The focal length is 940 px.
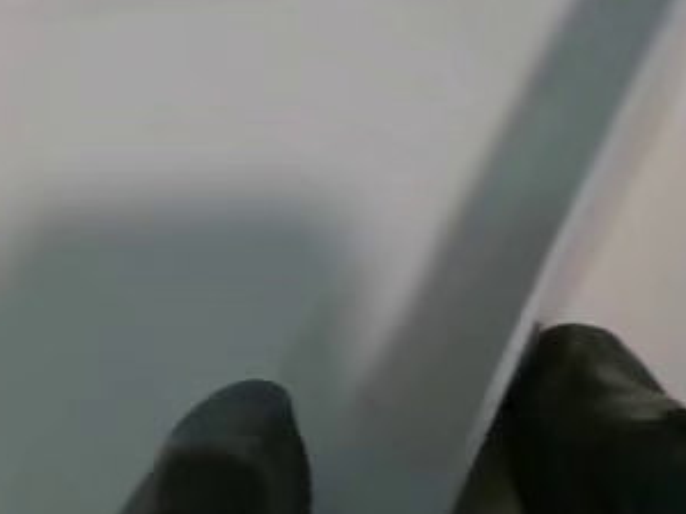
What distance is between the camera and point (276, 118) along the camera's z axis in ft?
0.49

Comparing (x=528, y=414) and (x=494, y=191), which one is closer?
(x=528, y=414)

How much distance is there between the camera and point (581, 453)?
76mm

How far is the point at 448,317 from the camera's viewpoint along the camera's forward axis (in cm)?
11.7

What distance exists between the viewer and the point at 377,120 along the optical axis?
0.14 meters

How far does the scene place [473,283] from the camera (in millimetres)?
119

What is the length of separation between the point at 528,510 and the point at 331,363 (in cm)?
4.3

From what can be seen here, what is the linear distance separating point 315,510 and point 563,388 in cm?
3.5

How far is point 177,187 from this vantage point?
0.15m

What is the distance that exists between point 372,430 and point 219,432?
3.5cm

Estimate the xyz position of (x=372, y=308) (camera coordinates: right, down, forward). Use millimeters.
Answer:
(4, 7, 123)

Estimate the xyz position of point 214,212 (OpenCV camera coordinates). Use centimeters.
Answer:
(-2.0, -0.7, 14.5)

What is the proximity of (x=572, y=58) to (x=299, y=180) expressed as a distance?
4.4 cm

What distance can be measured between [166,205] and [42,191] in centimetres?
2.9

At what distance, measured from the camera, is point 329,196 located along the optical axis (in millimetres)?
137

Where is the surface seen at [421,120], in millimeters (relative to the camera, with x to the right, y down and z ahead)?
(11, -20, 136)

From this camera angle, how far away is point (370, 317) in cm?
12.2

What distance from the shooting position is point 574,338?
8.7cm

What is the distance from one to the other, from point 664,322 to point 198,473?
59mm
